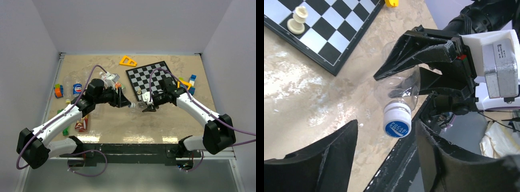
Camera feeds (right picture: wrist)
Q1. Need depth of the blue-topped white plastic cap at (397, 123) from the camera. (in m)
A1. Roughly 0.157 m.

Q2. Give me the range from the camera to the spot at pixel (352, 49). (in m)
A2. Somewhere near 0.344 m.

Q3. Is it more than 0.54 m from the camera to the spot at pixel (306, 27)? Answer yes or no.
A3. no

